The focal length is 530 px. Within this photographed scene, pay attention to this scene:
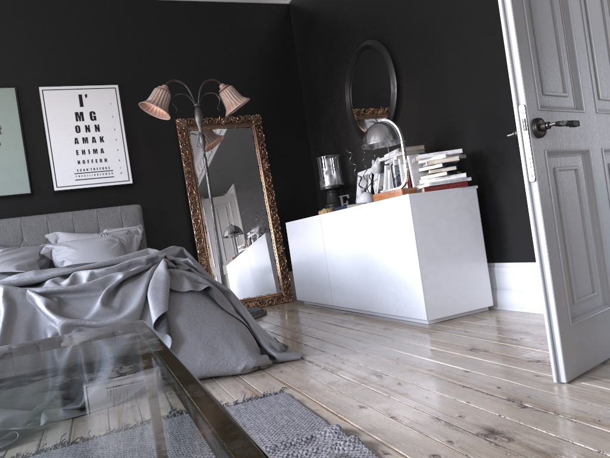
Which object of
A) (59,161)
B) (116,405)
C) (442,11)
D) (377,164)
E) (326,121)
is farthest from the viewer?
(326,121)

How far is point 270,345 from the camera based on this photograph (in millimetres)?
3329

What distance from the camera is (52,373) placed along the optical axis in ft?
2.50

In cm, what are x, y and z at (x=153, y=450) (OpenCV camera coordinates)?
(-11, 16, 39)

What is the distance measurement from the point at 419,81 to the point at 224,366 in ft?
9.04

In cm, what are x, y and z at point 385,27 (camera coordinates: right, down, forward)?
(70, -184, 459)

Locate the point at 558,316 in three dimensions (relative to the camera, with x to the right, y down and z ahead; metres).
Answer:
(0.97, 0.30, 2.02)

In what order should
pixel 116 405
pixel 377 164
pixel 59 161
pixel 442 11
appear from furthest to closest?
pixel 59 161 > pixel 377 164 > pixel 442 11 > pixel 116 405

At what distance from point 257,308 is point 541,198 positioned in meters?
3.72

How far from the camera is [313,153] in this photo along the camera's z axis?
6354mm

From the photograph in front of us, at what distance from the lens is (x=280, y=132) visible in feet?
20.6

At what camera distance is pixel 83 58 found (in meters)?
5.51

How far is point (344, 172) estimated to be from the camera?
568 cm

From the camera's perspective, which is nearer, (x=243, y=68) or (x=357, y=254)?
(x=357, y=254)

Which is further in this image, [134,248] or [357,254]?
[134,248]

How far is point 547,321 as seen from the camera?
2.03 metres

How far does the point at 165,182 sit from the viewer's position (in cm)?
576

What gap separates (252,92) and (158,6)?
136cm

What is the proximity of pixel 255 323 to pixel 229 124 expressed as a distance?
3.33 meters

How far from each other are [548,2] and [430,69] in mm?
1904

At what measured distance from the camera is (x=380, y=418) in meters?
1.95

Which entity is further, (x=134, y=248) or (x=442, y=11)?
(x=134, y=248)

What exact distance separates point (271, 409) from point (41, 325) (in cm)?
139
